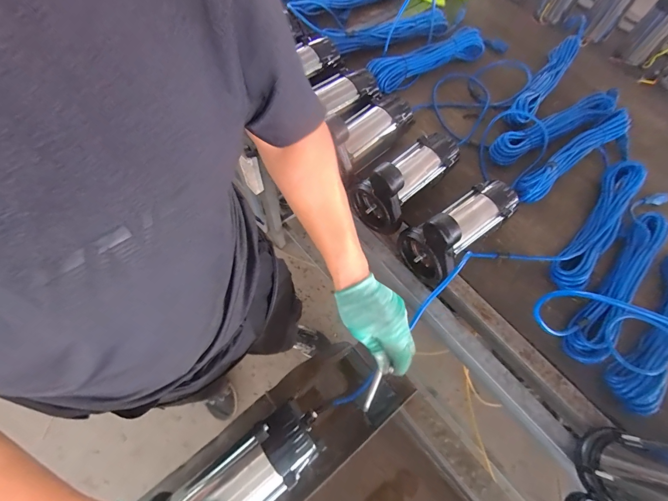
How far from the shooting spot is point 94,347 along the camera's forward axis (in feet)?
0.827

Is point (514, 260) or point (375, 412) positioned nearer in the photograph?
point (375, 412)

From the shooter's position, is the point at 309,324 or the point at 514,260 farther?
the point at 309,324

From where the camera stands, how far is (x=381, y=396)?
536 mm

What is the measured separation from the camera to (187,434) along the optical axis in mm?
1171

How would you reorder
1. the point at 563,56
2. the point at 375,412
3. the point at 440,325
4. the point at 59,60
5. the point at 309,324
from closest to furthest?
1. the point at 59,60
2. the point at 375,412
3. the point at 440,325
4. the point at 563,56
5. the point at 309,324

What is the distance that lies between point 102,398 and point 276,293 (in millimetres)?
273

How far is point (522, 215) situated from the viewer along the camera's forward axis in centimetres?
69.2

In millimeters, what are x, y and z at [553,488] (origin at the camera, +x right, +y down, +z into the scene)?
(730, 792, 1059)

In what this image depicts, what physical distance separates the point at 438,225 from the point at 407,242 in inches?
5.54

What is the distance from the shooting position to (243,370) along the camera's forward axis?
127.3 cm

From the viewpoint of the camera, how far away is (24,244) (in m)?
0.168

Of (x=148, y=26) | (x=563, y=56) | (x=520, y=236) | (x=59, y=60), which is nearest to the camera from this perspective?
(x=59, y=60)

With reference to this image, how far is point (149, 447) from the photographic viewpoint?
1114 millimetres

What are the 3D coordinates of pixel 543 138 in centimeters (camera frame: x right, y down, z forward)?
(48.2, -25.7, 73.4)

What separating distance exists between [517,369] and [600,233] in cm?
30.9

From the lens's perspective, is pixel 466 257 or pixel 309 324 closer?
pixel 466 257

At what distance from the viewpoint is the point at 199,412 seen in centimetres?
121.5

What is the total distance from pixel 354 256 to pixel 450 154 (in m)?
0.347

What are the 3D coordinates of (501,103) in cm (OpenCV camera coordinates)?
(42.8, -37.6, 81.4)

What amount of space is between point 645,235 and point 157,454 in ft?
4.939

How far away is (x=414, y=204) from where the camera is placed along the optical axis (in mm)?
704

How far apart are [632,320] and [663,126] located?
574 mm
